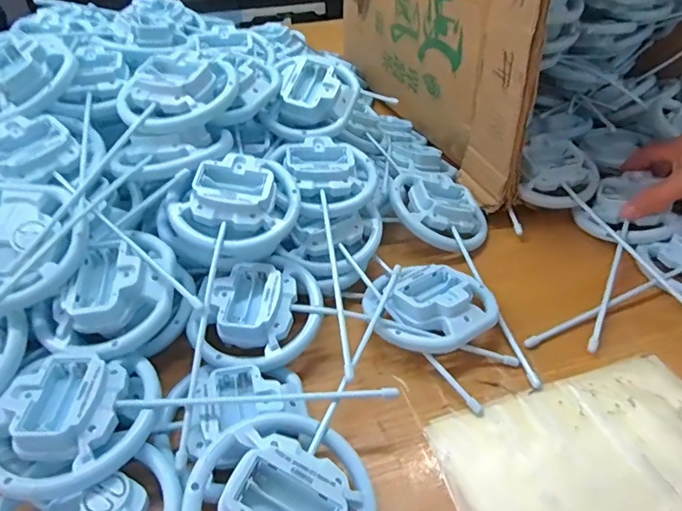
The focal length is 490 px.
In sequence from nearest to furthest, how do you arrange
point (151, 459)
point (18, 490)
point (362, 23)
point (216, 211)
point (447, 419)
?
point (18, 490) < point (151, 459) < point (447, 419) < point (216, 211) < point (362, 23)

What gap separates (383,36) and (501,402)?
1.730 feet

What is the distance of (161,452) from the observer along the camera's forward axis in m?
0.298

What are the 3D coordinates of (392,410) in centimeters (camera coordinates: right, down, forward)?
(3.5, 10.8, 34.4)

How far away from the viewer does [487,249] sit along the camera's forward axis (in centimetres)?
48.3

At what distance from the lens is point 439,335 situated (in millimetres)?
372

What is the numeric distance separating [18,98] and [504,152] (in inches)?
17.25

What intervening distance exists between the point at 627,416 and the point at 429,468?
0.140 m

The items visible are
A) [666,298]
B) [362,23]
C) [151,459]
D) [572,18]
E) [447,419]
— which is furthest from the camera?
[362,23]

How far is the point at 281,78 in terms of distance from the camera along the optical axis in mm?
475

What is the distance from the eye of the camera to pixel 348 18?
795 millimetres

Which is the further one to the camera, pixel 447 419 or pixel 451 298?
pixel 451 298

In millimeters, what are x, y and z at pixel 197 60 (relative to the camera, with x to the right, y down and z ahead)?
(-123, -167, 416)

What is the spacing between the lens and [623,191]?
499 millimetres

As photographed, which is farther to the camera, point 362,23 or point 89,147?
point 362,23

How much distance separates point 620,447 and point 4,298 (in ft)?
1.344

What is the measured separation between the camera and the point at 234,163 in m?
0.395

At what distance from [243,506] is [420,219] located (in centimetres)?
30.0

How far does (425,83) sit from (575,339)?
13.88 inches

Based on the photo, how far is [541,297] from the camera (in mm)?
437

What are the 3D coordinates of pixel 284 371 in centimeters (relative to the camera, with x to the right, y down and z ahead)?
(-4.2, 8.5, 35.8)

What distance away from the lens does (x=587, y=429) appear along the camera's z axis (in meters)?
0.330

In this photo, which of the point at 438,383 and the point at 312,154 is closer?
the point at 438,383
